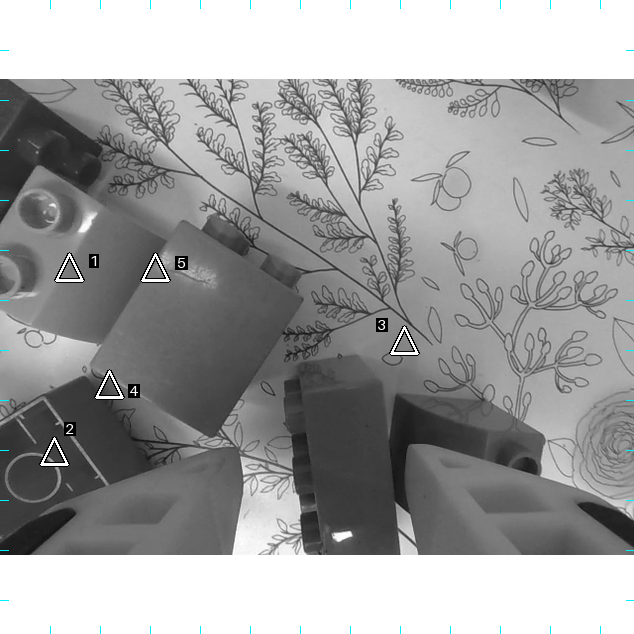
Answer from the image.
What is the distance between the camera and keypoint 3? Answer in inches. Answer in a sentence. The camera is 4.8 in from keypoint 3.
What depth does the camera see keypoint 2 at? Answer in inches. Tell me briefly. Roughly 3.8 in.
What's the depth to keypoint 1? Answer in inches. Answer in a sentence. The camera is 3.3 in from keypoint 1.
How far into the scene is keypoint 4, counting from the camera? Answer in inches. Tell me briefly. Depth: 4.5 in.
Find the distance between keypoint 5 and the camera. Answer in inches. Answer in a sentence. Keypoint 5 sits about 3.2 in away.
